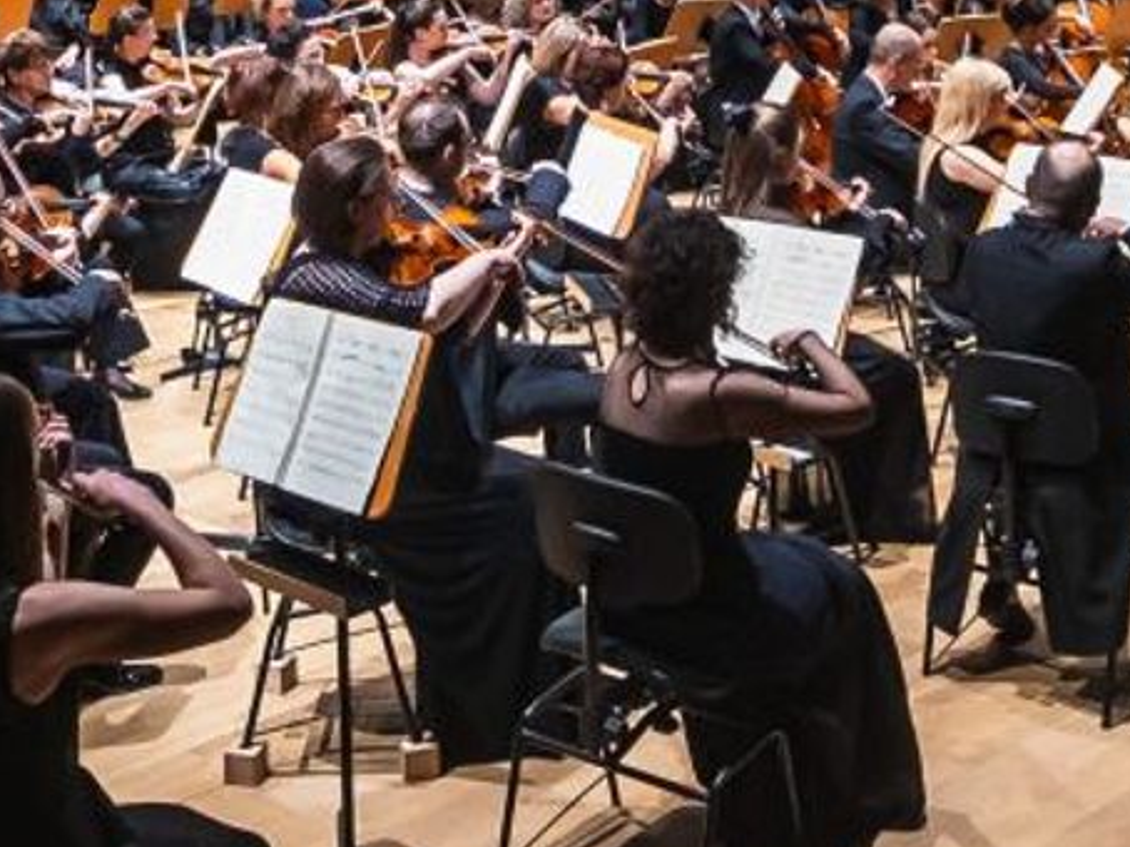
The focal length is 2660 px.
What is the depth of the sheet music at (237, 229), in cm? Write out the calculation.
Endpoints: (271, 176), (216, 297)
Real size ≈ 32.3 cm
Apparent size = √((271 − 216)² + (297 − 176)²) = 133 px
Depth = focal length × real size / apparent size = 2660 × 32.3 / 133 = 646.0 cm
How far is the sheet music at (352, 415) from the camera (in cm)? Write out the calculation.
Endpoints: (375, 321), (329, 507)
Real size ≈ 33.6 cm
Apparent size = √((375 − 329)² + (507 − 321)²) = 192 px
Depth = focal length × real size / apparent size = 2660 × 33.6 / 192 = 465.5 cm
